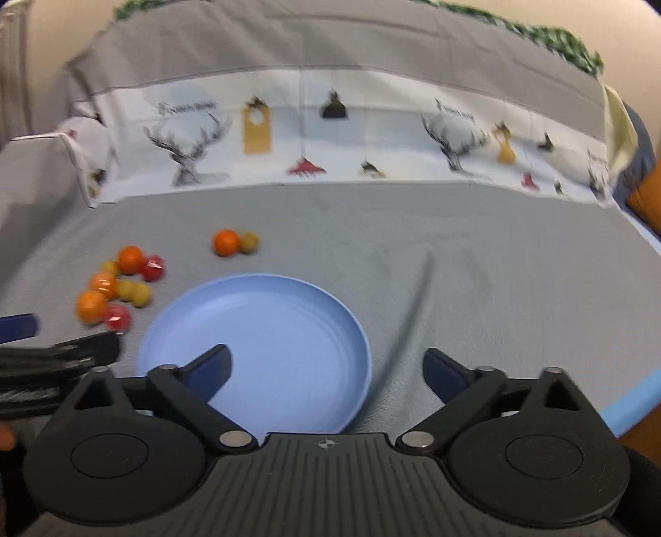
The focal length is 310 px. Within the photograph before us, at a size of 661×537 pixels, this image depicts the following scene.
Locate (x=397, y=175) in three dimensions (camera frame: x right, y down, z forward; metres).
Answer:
(0.156, -0.226, 0.658)

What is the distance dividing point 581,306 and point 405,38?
0.650 metres

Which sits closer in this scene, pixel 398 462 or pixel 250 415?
pixel 398 462

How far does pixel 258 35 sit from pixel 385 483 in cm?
73.9

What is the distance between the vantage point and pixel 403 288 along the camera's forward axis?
0.346 metres

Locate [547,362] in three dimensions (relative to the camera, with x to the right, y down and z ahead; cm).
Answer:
(22.6, 8.8, 25.1)

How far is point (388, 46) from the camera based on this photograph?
1.785 ft

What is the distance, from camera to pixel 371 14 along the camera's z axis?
51.1 centimetres

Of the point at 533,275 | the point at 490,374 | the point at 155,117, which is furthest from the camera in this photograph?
the point at 155,117

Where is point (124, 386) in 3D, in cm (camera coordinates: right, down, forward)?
(-6.0, 3.2, 7.3)

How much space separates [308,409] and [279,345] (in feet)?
0.231

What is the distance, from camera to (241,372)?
0.246m

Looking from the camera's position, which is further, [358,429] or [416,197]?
[416,197]

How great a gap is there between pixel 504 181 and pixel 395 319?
60.9 centimetres

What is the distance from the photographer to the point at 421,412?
22.0 centimetres

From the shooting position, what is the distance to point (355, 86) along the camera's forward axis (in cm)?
57.5

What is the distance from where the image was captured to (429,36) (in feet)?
1.767

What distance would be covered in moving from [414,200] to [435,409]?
40.7 centimetres

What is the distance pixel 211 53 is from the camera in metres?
0.509

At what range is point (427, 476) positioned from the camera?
0.046m

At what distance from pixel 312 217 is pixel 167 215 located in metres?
0.249

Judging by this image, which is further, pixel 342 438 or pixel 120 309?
pixel 120 309

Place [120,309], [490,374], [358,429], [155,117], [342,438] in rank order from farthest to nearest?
[155,117] > [120,309] > [358,429] > [490,374] > [342,438]
